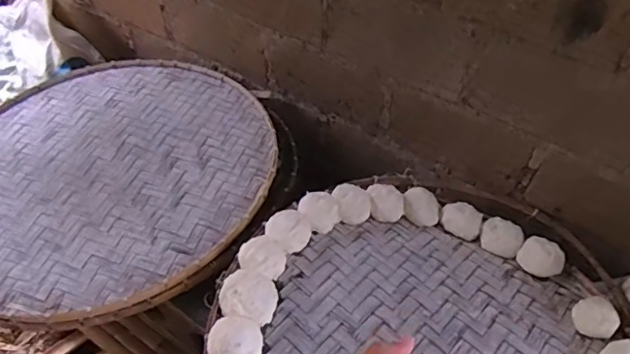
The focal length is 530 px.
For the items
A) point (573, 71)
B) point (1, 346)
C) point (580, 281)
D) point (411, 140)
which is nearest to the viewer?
point (573, 71)

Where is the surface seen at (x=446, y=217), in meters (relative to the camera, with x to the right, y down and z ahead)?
(0.269, 0.083, 1.074)

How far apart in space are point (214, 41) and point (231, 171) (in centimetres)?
38.5

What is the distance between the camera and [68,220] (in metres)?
0.975

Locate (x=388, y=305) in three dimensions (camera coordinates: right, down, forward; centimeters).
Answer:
(12.5, 22.0, 89.8)

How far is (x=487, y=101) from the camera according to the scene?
0.973m

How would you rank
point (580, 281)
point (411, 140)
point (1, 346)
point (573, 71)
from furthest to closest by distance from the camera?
point (1, 346) → point (411, 140) → point (580, 281) → point (573, 71)

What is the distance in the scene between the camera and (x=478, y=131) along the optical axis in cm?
103.3

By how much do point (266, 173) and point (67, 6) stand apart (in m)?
0.875

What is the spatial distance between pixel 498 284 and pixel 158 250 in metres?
0.621

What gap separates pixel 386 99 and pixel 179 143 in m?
0.445

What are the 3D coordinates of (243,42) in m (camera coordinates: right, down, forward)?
(-0.162, -0.304, 1.208)

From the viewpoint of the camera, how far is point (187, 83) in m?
1.279

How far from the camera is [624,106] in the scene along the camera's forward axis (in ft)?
2.718

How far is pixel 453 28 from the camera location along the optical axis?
0.907m

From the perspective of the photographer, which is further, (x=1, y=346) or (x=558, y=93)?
(x=1, y=346)

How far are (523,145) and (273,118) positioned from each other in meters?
0.533

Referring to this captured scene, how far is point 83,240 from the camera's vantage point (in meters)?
0.951

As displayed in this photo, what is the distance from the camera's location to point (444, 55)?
974 mm

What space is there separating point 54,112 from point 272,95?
0.489m

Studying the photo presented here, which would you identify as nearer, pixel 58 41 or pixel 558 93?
pixel 558 93

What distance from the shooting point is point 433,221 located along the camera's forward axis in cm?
106.9

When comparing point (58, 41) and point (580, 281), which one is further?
point (58, 41)
